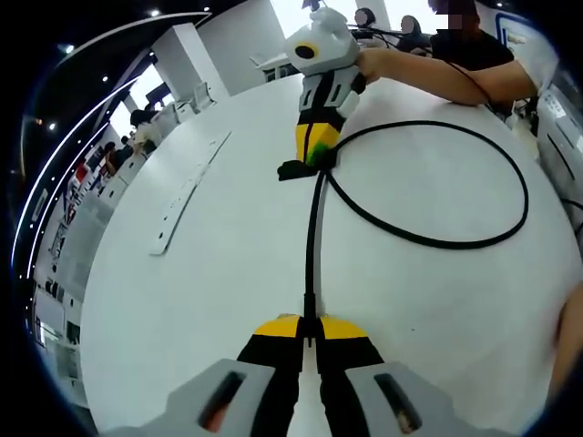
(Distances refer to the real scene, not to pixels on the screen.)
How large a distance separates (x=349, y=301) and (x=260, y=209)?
12.8cm

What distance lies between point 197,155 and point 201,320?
1.168ft

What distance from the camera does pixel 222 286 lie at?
0.524 ft

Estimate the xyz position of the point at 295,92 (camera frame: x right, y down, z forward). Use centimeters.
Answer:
(-2.9, -33.9, 41.2)

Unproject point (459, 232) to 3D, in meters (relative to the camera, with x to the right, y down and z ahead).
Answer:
(0.128, 0.007, 0.123)

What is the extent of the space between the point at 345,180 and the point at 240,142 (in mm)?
227

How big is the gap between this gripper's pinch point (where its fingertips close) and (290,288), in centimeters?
2.1

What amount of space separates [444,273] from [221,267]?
7.68 inches

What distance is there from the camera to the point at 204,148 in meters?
0.363

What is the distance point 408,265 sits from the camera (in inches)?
4.95

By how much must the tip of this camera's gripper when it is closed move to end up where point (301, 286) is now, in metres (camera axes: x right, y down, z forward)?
(-0.001, -0.003, 0.017)

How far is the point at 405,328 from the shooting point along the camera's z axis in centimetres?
10.2

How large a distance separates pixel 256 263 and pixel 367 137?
0.649 ft

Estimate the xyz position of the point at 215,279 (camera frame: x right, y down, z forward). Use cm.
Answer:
(-8.9, 5.4, 16.6)

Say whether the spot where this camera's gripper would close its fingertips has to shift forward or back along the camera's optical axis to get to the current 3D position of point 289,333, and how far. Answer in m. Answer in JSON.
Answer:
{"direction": "back", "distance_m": 0.042}

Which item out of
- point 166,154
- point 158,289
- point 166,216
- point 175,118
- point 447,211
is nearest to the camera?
point 447,211

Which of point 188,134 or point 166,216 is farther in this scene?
point 188,134

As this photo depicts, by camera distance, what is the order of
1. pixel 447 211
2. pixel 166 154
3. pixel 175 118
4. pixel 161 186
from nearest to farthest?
pixel 447 211 < pixel 161 186 < pixel 166 154 < pixel 175 118

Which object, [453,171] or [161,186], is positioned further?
[161,186]

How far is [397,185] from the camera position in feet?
0.548

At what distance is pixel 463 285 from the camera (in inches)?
4.00

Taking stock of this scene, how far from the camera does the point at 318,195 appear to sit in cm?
17.9

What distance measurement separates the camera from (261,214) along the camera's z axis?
194 mm

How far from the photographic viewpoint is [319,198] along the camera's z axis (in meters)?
0.179

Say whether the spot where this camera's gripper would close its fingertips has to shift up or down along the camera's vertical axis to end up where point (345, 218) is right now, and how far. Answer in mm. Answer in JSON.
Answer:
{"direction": "up", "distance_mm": 55}

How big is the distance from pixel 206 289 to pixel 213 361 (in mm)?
72

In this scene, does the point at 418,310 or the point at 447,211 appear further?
the point at 447,211
